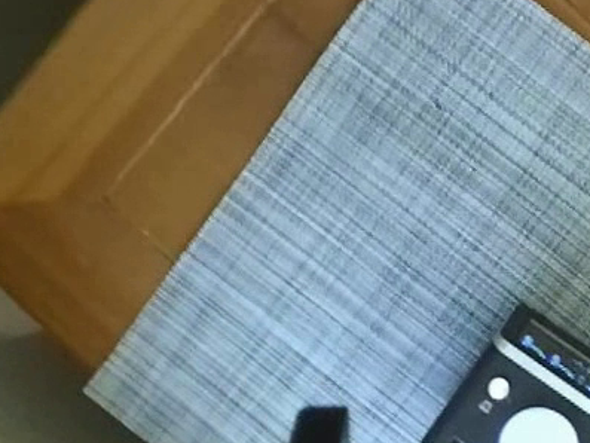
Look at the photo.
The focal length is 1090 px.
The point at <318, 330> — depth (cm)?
61.4 cm

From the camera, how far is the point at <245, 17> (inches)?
25.0 in

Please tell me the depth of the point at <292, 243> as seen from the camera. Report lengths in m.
0.620 m

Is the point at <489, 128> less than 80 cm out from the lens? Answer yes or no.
Yes

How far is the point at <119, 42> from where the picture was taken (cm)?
65.9 cm

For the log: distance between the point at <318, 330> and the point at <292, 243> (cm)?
5.2 cm

